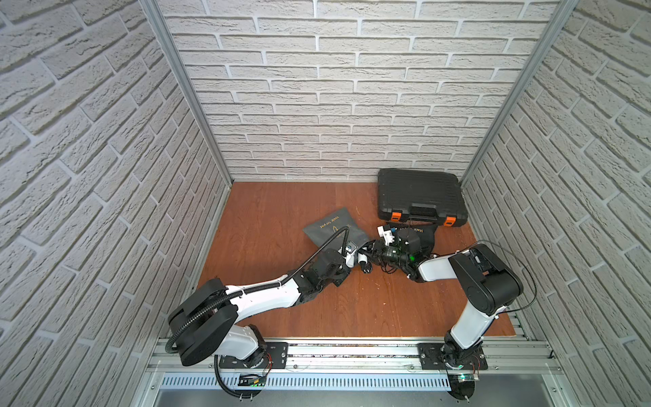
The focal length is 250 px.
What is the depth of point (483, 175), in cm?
112.2
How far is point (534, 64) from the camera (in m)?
0.81
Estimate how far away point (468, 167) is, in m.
1.19
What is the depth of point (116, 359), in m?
0.63
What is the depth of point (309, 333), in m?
0.80
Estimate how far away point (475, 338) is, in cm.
60.5
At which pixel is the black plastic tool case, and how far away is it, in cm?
(442, 198), 106.9 cm
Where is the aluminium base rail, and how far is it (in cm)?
(340, 366), 74.8 cm
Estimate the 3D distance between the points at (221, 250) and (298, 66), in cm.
75.2
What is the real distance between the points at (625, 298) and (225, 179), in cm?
142.0
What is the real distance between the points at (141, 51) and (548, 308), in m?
1.44
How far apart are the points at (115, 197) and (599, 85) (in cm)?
124.4
